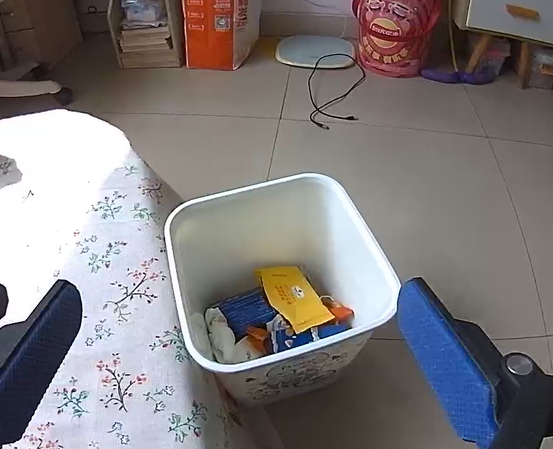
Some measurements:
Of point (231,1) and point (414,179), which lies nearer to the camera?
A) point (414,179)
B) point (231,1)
A) point (414,179)
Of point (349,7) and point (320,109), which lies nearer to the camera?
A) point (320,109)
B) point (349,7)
A) point (320,109)
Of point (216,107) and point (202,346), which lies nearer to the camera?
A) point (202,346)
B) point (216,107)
A) point (202,346)
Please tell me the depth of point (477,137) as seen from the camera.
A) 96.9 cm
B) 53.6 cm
A) 96.9 cm
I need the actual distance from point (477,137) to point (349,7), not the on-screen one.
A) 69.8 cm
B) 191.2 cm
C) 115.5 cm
A) 69.8 cm
